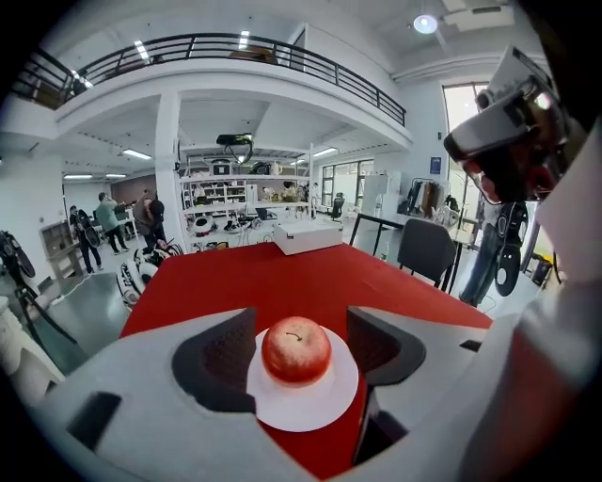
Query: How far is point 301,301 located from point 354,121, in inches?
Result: Just about 127.6in.
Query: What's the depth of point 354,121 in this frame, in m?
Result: Somewhere near 2.194m.
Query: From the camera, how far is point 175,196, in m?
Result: Roughly 1.438m.
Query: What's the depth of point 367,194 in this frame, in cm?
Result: Estimated at 444.7cm.
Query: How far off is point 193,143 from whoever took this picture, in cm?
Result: The depth is 323.6cm.
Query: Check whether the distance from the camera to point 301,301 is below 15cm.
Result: Nope.
